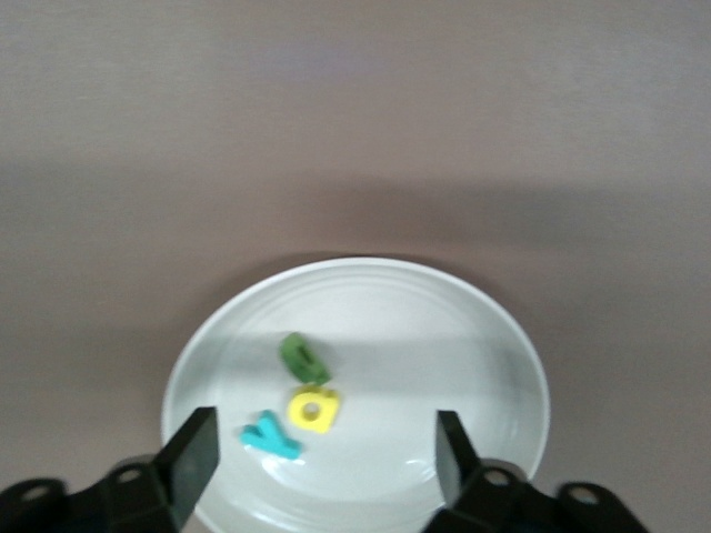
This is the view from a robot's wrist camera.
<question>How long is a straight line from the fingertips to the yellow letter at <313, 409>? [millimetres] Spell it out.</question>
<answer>Seventy-nine millimetres</answer>
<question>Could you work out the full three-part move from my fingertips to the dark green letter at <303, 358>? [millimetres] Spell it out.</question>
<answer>Left: seventeen millimetres / up: six millimetres / forward: sixty-two millimetres</answer>
